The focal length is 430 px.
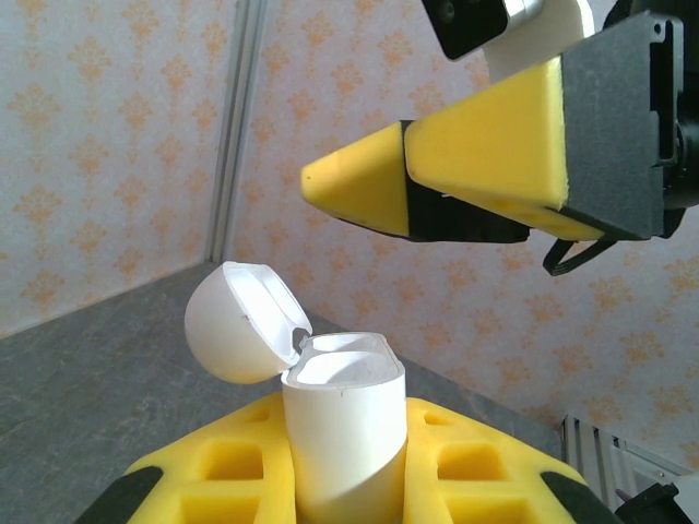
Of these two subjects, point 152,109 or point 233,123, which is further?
point 233,123

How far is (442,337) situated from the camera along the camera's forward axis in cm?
75.8

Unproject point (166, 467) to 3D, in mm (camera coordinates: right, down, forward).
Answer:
(-26, 30, 62)

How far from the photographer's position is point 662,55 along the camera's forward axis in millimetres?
117

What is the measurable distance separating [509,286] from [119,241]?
635 mm

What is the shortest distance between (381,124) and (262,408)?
67.9 cm

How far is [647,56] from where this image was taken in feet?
0.35

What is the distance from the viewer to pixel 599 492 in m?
0.56

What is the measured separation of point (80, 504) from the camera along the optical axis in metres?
0.39

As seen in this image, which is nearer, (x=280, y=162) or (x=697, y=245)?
(x=697, y=245)

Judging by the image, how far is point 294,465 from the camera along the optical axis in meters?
0.07

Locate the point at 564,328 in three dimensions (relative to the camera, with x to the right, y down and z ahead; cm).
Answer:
(34.3, 10.1, 66.6)

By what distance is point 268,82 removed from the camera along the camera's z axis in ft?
2.53

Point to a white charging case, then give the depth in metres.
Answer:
(344, 437), 0.065 metres

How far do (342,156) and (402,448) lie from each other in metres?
0.15

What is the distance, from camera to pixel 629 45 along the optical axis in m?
0.10

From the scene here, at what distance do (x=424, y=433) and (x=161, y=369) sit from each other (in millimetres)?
571

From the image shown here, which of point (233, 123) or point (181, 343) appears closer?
point (181, 343)
